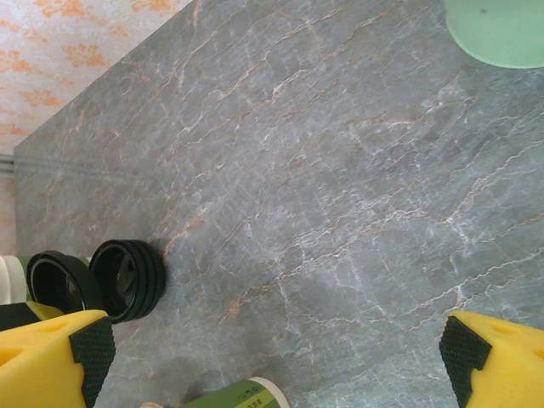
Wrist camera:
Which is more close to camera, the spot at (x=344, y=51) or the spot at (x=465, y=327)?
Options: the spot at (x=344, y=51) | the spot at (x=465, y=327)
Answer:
the spot at (x=465, y=327)
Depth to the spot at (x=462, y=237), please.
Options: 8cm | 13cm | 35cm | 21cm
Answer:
21cm
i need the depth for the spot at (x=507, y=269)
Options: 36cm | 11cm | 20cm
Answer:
20cm
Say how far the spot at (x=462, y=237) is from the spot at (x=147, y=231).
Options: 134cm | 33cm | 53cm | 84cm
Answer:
33cm
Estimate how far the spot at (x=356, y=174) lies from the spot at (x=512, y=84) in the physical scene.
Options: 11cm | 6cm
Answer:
11cm
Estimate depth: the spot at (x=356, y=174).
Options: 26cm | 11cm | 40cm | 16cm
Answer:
26cm
